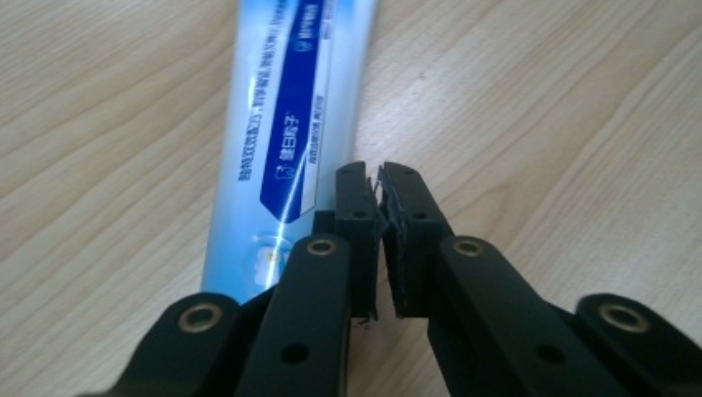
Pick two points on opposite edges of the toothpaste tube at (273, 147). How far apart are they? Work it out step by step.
Real span ~ 4.0 cm
Opposite edges: (223, 140), (349, 158)
Span in pixels = sqrt((349 - 223)**2 + (158 - 140)**2) = 127 px
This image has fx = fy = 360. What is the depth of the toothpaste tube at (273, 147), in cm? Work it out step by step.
Distance from the camera = focal length * real span / span in pixels = 360 * 4.0 / 127 = 11.3 cm
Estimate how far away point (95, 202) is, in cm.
12.4
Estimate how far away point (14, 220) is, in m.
0.121
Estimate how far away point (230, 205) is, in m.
0.102
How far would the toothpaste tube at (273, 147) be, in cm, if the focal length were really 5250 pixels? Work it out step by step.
Distance from the camera = focal length * real span / span in pixels = 5250 * 4.0 / 127 = 165.4 cm
